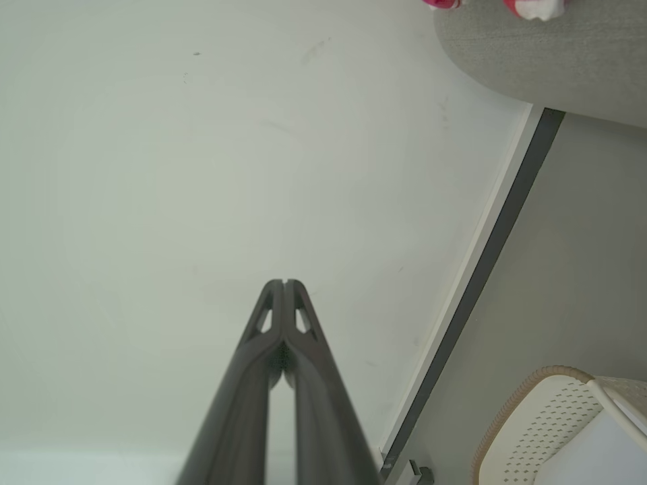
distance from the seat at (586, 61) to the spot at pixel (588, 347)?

roughly 46 cm

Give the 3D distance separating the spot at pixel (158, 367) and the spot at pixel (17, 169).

Best guess: 49 cm.

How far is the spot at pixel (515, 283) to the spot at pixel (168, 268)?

It comes to 67 cm.

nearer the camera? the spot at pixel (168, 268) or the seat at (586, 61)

That would be the seat at (586, 61).

